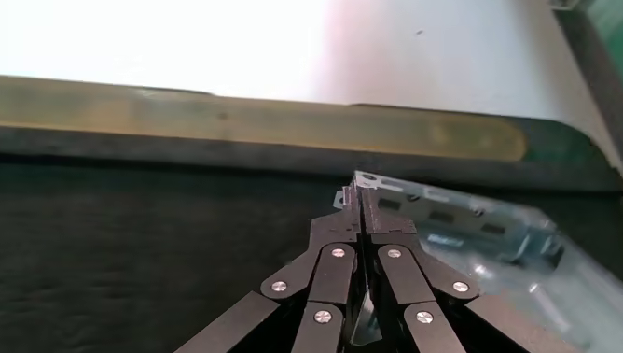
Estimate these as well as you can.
* **depth at the brass rail @ (214,120):** 29 centimetres.
* **farther of the spot at (418,145) and the spot at (359,33):** The spot at (359,33).
* **3D distance between the brass rail @ (214,120) and the spot at (217,43):** 11 centimetres.
* **depth order the spot at (196,237) vs the spot at (217,43) - farther:** The spot at (217,43).
